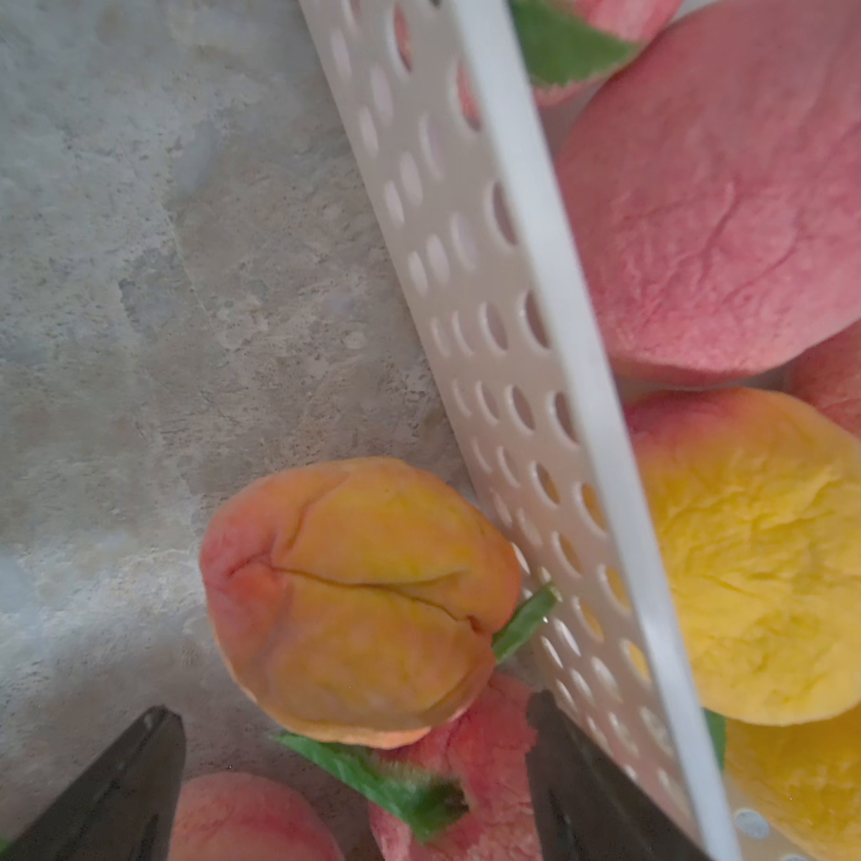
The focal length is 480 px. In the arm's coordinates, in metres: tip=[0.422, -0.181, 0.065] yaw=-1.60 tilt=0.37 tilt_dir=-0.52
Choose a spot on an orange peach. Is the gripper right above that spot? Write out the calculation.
Orange peach: pixel (241, 817)
Spot straight below the gripper: (361, 719)
Error right in the image ≈ -0.025 m
Error up in the image ≈ -0.036 m
Image right, in the arm's axes = (cos(yaw), sin(yaw)) = (cos(-1.60), sin(-1.60)) = (-0.029, -1.000)
Image up, in the arm's axes = (-sin(yaw), cos(yaw)) = (1.000, -0.029)
Move = error right × image right + error up × image up = -0.025 × (-0.029, -1.000) + (-0.036) × (1.000, -0.029) = (-0.035, 0.026) m
New position = tip + move = (0.422, -0.181) + (-0.035, 0.026) = (0.387, -0.155) m
Length of the move = √((-0.035)² + 0.026²) = 0.044 m
Lined up (within 0.02 m)? 0.044 ≥ 0.02, so no
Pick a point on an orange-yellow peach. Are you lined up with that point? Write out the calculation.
Orange-yellow peach: pixel (360, 575)
Spot straight below the gripper: (361, 719)
Error right in the image ≈ 0.000 m
Error up in the image ≈ 0.028 m
Image right, in the arm's axes = (cos(yaw), sin(yaw)) = (cos(-1.60), sin(-1.60)) = (-0.029, -1.000)
Image up, in the arm's axes = (-sin(yaw), cos(yaw)) = (1.000, -0.029)
Move = error right × image right + error up × image up = 0.000 × (-0.029, -1.000) + 0.028 × (1.000, -0.029) = (0.028, -0.001) m
New position = tip + move = (0.422, -0.181) + (0.028, -0.001) = (0.450, -0.182) m
Length of the move = √(0.028² + (-0.001)²) = 0.028 m
Lined up (within 0.02 m)? 0.028 ≥ 0.02, so no
